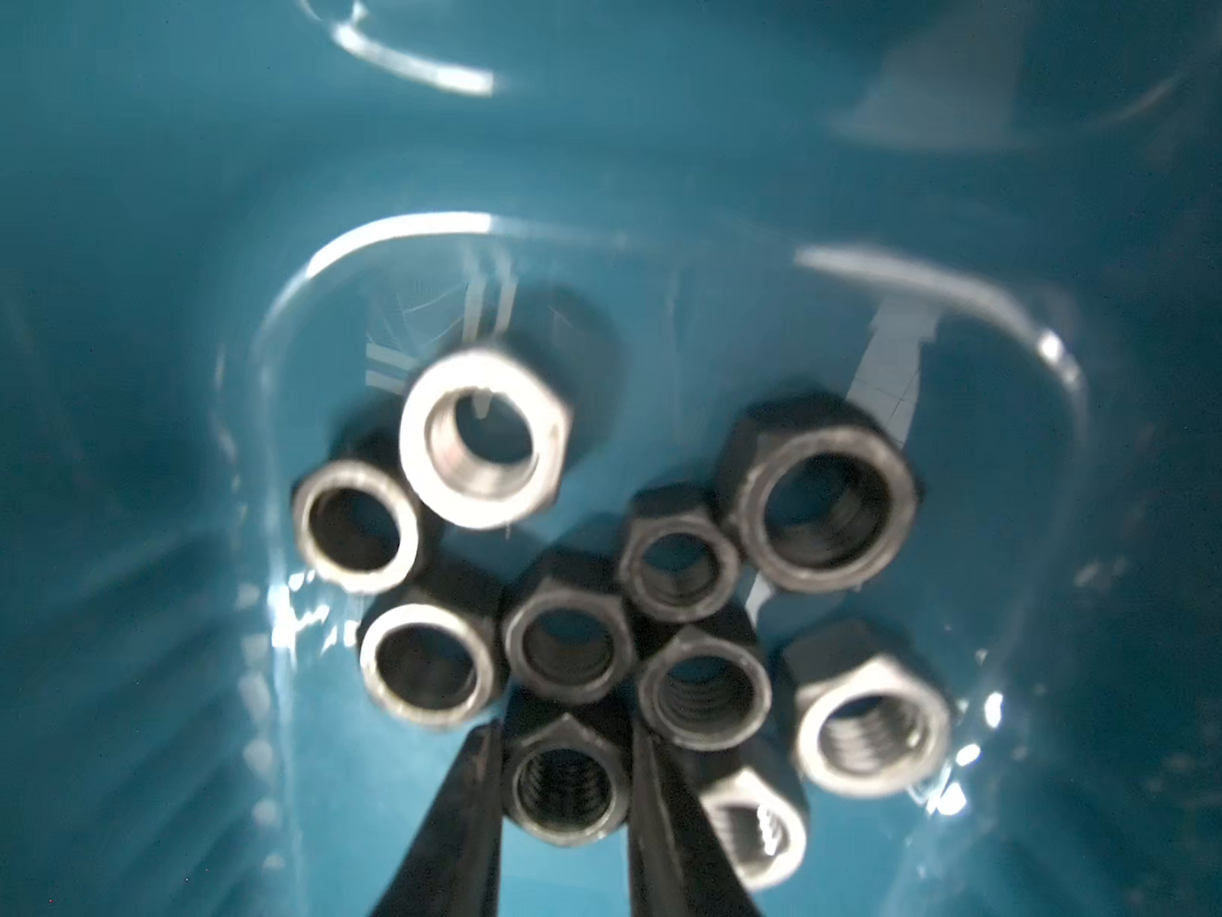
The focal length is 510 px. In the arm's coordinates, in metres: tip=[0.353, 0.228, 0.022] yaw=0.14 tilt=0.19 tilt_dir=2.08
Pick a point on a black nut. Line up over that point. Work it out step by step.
Black nut: at (565, 782)
Where the gripper would land: (576, 752)
Gap right in the picture ≈ -0.001 m
Gap up in the picture ≈ -0.001 m
Picture right, in the arm's axes = (cos(yaw), sin(yaw)) = (cos(0.14), sin(0.14)) = (0.990, 0.140)
Picture up, in the arm's axes = (-sin(yaw), cos(yaw)) = (-0.140, 0.990)
Move = gap right × picture right + gap up × picture up = -0.001 × (0.990, 0.140) + (-0.001) × (-0.140, 0.990) = (-0.001, -0.001) m
Target = tip + move = (0.353, 0.228) + (-0.001, -0.001) = (0.352, 0.227) m
Length of the move = √((-0.001)² + (-0.001)²) = 0.001 m
Lined up before the move (within 0.02 m)? 0.001 < 0.02, so yes
